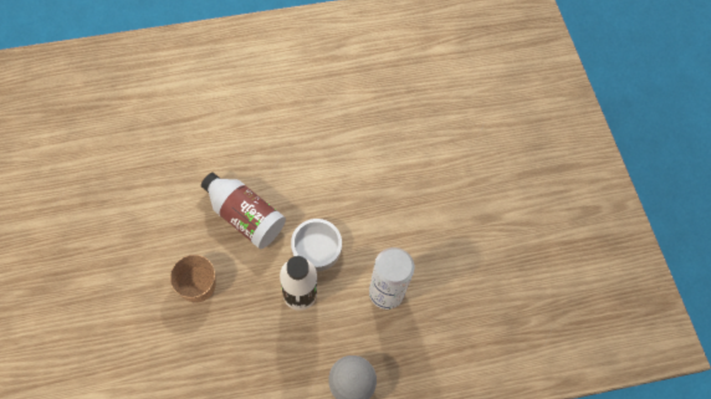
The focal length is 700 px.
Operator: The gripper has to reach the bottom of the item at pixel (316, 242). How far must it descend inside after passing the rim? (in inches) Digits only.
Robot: 0.8
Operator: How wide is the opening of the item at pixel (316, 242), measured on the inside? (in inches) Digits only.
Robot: 2.7
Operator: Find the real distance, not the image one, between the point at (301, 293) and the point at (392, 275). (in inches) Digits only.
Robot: 5.1
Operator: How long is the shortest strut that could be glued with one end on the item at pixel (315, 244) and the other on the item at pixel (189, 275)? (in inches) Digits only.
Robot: 4.7
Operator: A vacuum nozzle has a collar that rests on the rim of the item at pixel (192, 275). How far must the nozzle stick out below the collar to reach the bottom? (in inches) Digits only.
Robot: 1.7
